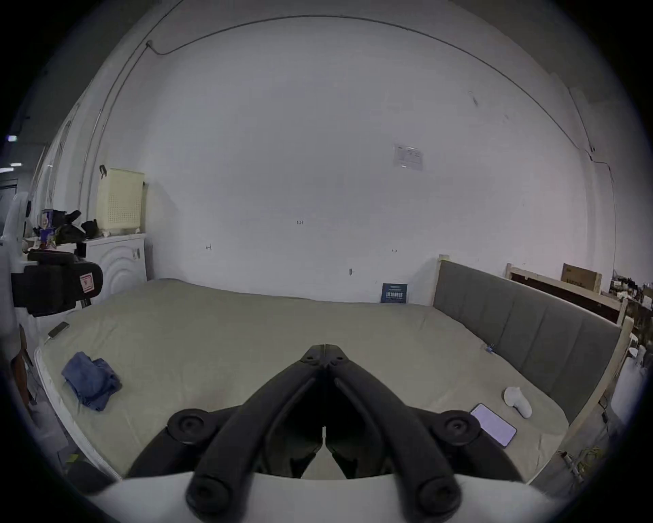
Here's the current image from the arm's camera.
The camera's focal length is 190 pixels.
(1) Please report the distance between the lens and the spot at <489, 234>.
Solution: Depth: 45.6 inches.
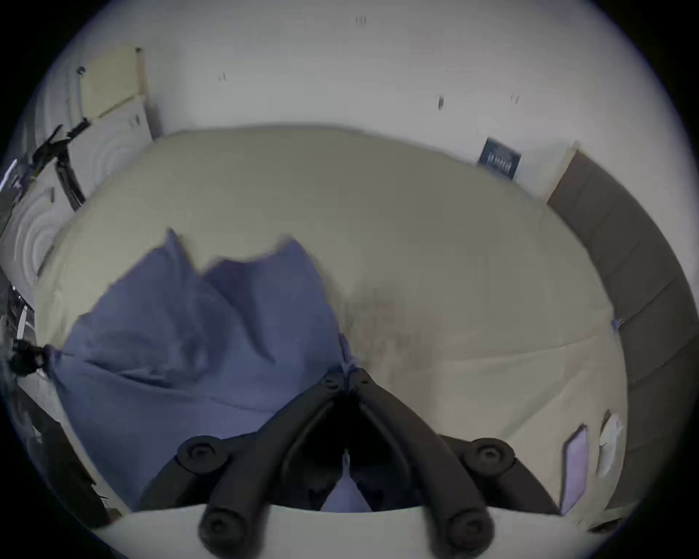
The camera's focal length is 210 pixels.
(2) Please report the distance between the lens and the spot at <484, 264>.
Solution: Depth: 12.5 inches.
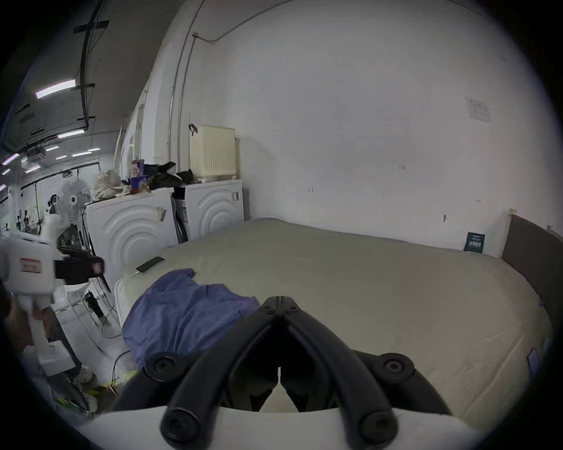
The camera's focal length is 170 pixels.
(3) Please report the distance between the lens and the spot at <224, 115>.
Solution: Depth: 59.7 inches.
